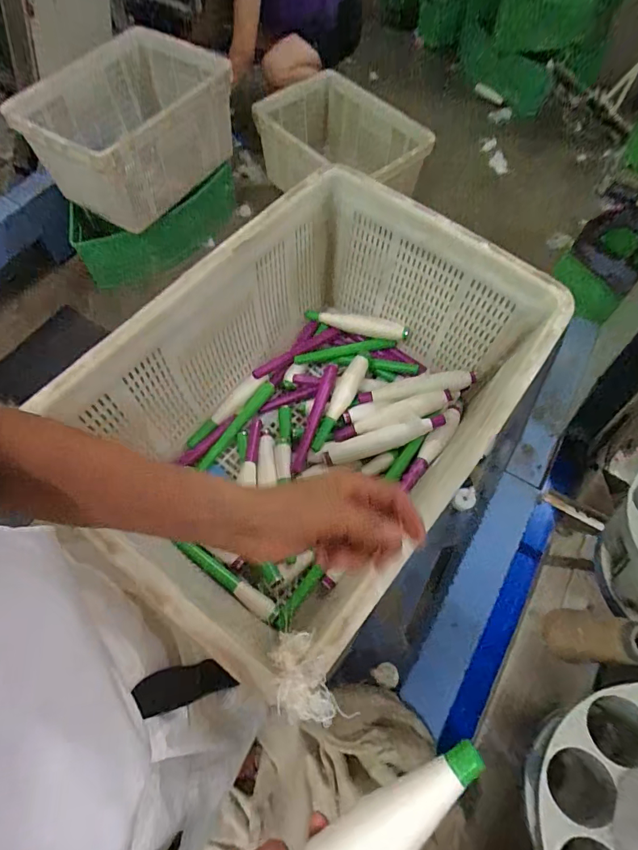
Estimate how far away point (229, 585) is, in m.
0.63
